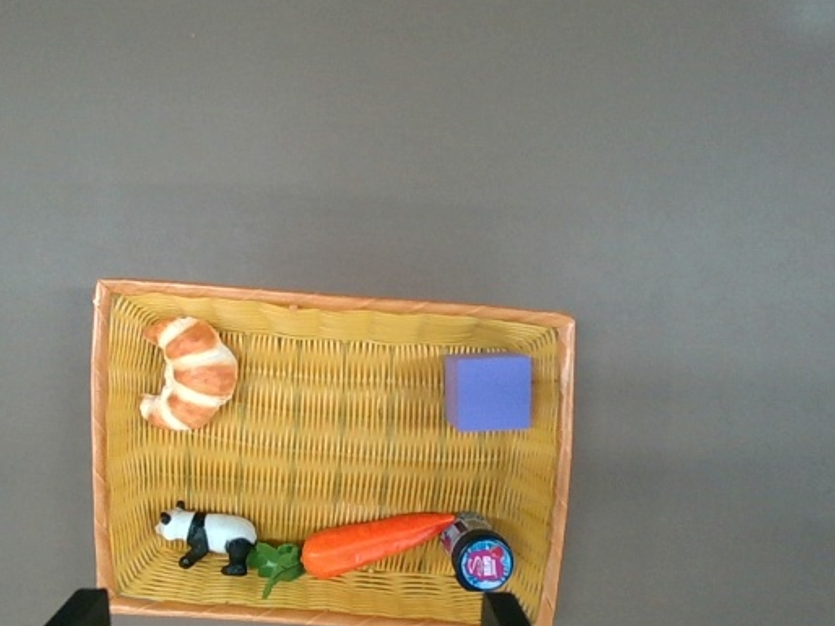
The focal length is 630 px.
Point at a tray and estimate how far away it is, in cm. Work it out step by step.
Location: (103, 465)
Endpoints: (92, 444), (569, 477)
Apparent size = √((569 - 92)² + (477 - 444)²) = 478 px
Actual size ≈ 40.1 cm
Depth = focal length × actual size / apparent size = 630 × 40.1 / 478 = 52.9 cm
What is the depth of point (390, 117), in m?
0.562
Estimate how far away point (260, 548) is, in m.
0.576
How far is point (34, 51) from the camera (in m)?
0.554
